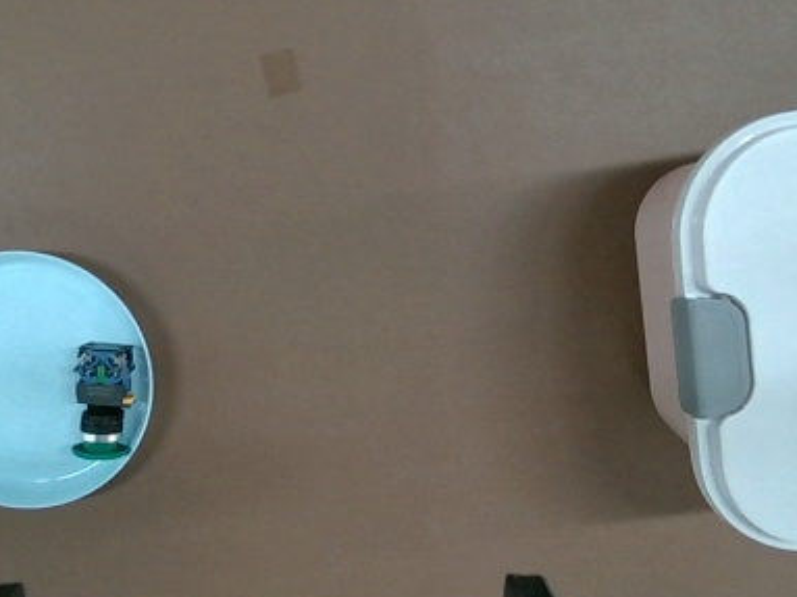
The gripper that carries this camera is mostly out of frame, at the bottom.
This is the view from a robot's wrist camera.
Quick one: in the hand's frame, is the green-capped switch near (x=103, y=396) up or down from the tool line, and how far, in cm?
down by 4.6 centimeters

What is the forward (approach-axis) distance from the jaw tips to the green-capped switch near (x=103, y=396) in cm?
38.5 centimeters

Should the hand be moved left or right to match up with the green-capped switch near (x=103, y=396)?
left

